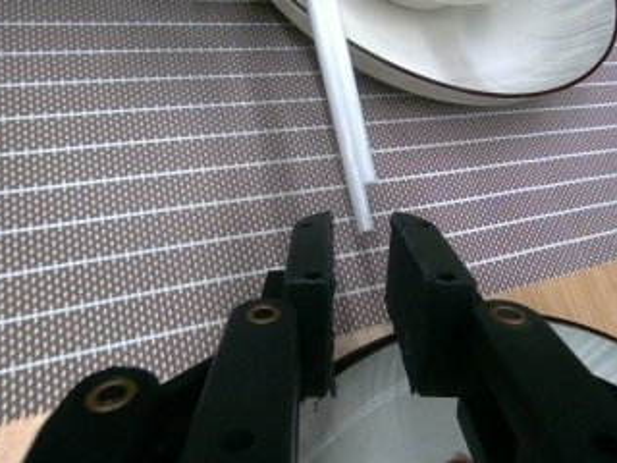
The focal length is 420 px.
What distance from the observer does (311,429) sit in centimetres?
7.5

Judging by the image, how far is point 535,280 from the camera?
6.20 inches

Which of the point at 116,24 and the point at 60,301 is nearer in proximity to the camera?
the point at 60,301

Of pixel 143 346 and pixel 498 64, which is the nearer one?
pixel 143 346

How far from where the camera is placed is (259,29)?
0.170 meters

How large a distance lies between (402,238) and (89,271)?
90mm

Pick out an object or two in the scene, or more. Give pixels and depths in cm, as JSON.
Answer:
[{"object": "placemat", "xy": [107, 145], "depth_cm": 13.7}, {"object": "chopsticks", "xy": [346, 116], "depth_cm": 12.5}]

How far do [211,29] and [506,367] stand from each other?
0.158 m

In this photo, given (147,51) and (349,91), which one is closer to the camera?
(349,91)

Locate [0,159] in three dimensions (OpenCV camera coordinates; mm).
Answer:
(-92, -22, 128)

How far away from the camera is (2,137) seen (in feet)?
0.426

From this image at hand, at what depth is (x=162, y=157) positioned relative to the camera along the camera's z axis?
0.460 ft

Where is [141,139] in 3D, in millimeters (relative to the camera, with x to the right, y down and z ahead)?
(-55, -31, 141)

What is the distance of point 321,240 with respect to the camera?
0.289 ft

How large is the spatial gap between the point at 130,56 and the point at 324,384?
0.135 m

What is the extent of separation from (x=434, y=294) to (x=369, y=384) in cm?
2.3

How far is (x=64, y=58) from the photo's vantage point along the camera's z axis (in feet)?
0.474

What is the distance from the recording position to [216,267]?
0.430 feet
